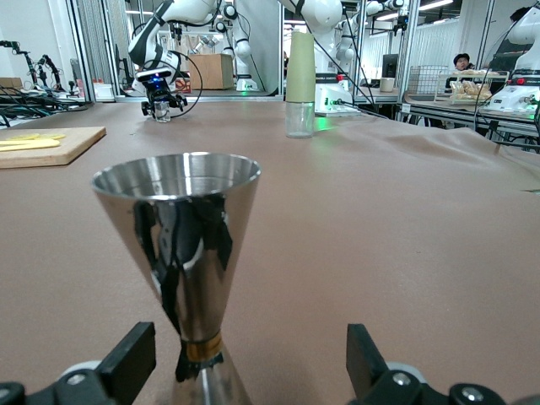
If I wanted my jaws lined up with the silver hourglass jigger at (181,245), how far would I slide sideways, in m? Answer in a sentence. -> The lateral offset of the silver hourglass jigger at (181,245) from the gripper fingertips is 0.014 m left.
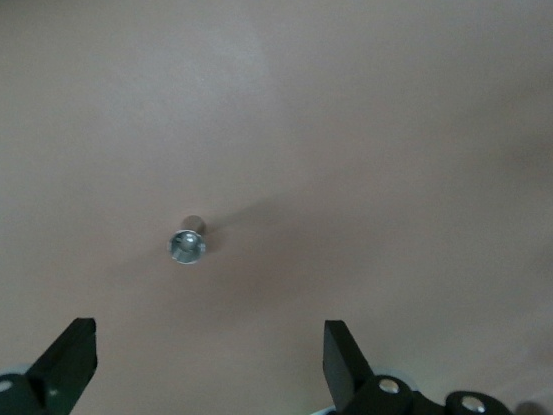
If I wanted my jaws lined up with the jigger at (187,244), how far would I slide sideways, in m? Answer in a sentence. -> The lateral offset of the jigger at (187,244) from the gripper fingertips is 0.059 m left.
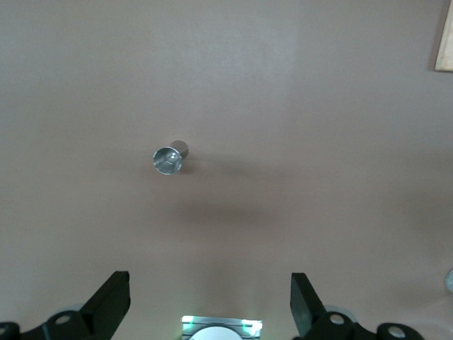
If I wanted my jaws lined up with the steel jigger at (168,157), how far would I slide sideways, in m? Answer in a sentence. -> The lateral offset of the steel jigger at (168,157) from the gripper fingertips is 0.095 m left.
